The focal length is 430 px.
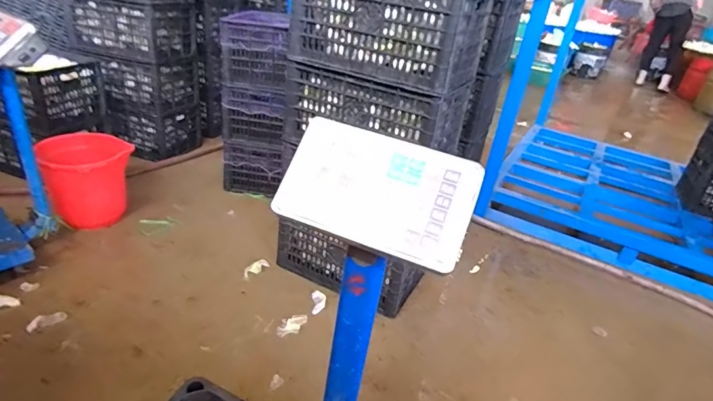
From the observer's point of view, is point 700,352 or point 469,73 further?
point 700,352

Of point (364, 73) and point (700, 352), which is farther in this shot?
point (700, 352)

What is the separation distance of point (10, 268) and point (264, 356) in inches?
31.61

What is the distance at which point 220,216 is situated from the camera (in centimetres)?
169.5

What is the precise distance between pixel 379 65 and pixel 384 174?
567mm

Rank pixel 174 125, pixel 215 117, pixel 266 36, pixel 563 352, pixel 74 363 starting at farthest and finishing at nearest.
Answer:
1. pixel 215 117
2. pixel 174 125
3. pixel 266 36
4. pixel 563 352
5. pixel 74 363

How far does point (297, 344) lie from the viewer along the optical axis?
1.160 m

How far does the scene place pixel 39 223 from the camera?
1.382m

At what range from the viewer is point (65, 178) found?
56.16 inches

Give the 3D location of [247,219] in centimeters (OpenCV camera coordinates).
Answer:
(-42.8, 7.4, 169.8)

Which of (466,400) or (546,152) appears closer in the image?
(466,400)

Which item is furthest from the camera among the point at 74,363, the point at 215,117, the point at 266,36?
the point at 215,117

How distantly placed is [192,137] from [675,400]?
2316 millimetres

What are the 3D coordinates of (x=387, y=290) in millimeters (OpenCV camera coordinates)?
(88, 261, 1244)

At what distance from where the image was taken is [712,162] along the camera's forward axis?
1.786m

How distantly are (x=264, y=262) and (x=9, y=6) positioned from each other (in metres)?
1.970

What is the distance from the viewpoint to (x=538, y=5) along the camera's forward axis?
149.1 cm

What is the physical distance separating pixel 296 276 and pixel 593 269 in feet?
3.749

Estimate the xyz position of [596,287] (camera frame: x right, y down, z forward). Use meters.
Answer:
(0.912, 0.331, 1.637)

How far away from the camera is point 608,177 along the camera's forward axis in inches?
86.53

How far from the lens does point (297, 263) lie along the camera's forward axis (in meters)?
1.411

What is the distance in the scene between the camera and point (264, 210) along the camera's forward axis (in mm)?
1741

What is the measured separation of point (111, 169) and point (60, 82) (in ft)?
1.692
